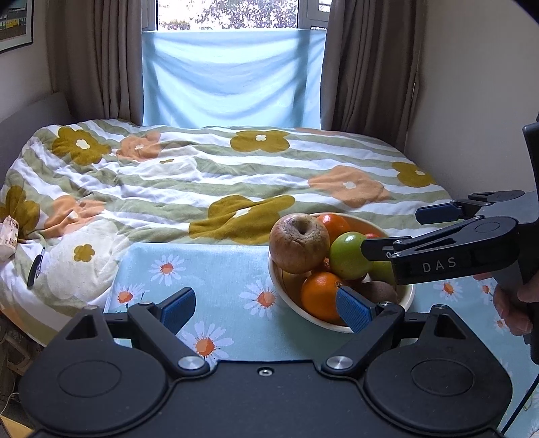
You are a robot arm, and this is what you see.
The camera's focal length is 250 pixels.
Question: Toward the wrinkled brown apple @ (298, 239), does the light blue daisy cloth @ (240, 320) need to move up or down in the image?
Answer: up

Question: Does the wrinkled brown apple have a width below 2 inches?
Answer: no

